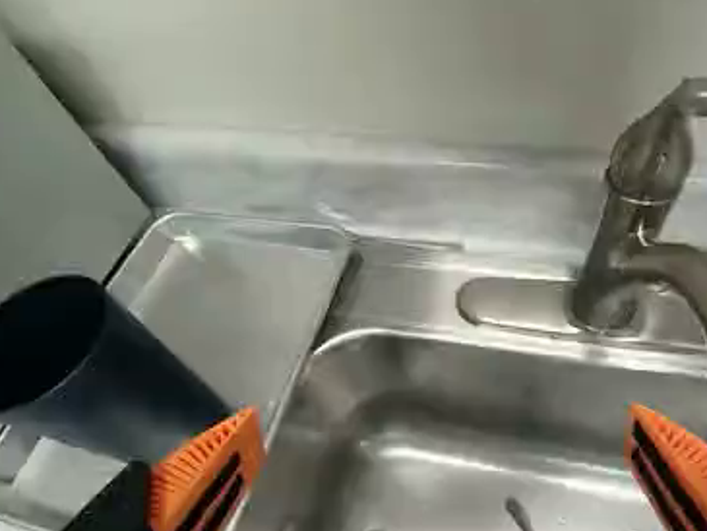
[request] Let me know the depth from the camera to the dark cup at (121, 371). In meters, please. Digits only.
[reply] 0.291
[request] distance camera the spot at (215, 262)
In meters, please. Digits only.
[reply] 0.541
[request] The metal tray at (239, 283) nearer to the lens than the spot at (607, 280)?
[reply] No
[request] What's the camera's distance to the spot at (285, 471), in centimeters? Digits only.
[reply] 42.7
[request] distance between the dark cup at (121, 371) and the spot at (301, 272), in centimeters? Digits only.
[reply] 22.8
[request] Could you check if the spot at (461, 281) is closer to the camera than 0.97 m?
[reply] Yes
